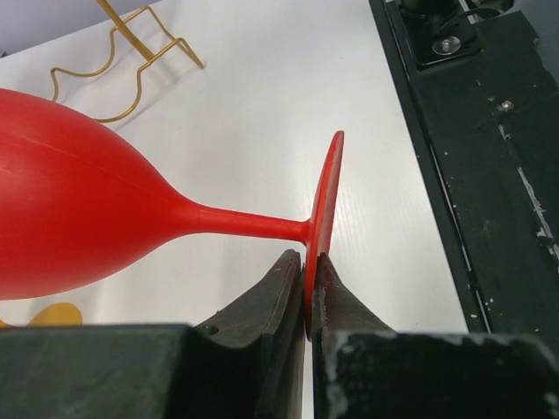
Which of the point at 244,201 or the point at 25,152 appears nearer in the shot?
the point at 25,152

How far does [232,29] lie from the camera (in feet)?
1.90

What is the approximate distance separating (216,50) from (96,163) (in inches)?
19.13

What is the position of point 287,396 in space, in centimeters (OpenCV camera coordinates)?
(0.2, 4.0, 8.1)

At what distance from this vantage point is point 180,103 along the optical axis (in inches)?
20.75

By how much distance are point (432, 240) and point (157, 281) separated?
26.3cm

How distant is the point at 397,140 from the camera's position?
1.229ft

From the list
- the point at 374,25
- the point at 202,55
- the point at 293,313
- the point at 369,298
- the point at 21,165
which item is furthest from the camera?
the point at 202,55

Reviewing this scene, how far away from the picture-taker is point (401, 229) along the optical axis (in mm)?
326

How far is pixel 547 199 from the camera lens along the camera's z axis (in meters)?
0.29

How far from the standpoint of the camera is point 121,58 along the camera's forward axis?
641 mm

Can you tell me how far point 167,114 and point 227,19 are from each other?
19.1 centimetres

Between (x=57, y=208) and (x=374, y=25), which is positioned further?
(x=374, y=25)

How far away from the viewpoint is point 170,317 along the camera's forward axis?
14.33 inches

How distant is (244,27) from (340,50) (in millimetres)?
172

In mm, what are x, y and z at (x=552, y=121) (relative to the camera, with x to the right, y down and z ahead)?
(246, -80, 320)

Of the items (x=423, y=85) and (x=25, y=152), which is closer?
(x=25, y=152)

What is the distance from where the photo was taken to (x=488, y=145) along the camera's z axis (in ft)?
1.09

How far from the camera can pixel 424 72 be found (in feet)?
1.32

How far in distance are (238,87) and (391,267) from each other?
1.033 ft

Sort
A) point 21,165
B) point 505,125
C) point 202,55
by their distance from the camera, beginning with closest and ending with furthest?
point 21,165 → point 505,125 → point 202,55

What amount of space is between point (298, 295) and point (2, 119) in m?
0.10

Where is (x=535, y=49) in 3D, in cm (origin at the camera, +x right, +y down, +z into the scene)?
(26.2, -16.4, 36.6)
